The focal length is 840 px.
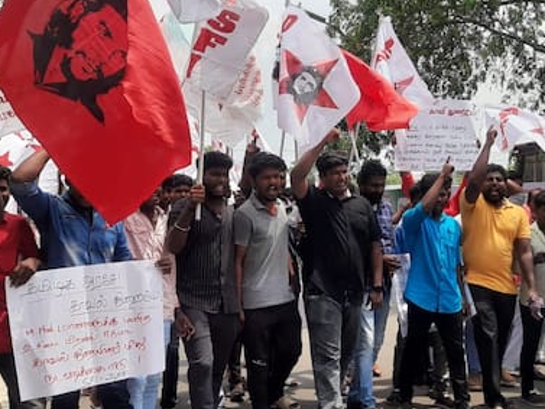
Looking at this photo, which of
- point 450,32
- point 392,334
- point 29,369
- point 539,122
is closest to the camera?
point 29,369

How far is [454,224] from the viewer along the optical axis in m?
5.68

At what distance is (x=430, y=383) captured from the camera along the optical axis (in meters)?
6.66

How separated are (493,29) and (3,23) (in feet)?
49.0

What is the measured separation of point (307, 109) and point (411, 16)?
39.1 ft

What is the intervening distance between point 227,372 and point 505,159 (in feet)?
9.75

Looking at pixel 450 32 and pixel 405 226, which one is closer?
pixel 405 226

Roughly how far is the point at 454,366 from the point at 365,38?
41.8ft

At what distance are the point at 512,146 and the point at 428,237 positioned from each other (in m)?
1.69

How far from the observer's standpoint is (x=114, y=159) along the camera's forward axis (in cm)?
375

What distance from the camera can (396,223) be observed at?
274 inches

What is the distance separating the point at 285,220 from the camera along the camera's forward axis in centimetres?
542

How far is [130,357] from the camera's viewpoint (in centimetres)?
422

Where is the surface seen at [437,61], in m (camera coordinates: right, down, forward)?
(3.47, -3.02, 17.58)

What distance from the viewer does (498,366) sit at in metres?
5.67

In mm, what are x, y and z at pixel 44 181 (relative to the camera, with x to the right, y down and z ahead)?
(-2020, -203, 7834)

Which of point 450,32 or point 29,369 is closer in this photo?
point 29,369

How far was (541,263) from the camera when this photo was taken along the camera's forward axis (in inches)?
244

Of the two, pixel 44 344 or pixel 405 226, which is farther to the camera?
pixel 405 226

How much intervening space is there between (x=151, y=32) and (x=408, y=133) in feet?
12.1

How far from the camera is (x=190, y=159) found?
379 cm

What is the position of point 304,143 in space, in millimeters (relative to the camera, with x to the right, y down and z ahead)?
(204, -384, 5355)

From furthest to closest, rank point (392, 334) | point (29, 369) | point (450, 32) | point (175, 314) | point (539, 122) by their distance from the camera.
1. point (450, 32)
2. point (392, 334)
3. point (539, 122)
4. point (175, 314)
5. point (29, 369)
